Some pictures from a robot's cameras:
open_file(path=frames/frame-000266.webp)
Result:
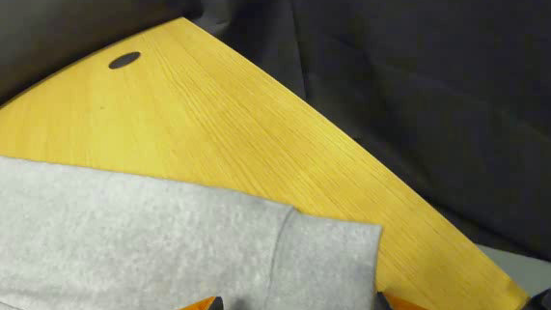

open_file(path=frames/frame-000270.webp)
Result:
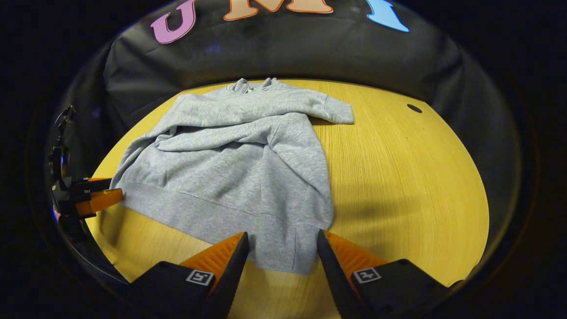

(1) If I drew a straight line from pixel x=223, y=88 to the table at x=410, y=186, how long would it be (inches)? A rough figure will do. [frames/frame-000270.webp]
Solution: approx. 22 inches
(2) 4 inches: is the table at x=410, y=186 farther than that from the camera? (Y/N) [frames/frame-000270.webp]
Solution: Y
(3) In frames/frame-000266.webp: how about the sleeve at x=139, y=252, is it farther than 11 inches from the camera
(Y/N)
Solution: N
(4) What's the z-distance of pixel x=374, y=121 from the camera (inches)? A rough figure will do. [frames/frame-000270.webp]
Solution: approx. 11 inches
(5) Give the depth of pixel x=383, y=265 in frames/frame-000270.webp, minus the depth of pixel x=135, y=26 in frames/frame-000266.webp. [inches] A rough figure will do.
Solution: -20 inches
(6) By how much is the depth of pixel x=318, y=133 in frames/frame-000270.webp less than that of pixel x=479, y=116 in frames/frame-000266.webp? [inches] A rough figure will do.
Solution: 11 inches
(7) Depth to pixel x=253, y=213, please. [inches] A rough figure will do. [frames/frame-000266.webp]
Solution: approx. 8 inches
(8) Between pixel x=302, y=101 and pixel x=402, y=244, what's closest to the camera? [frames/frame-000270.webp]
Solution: pixel x=402, y=244
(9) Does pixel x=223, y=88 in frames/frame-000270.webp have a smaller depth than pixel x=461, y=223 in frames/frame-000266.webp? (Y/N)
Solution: Y
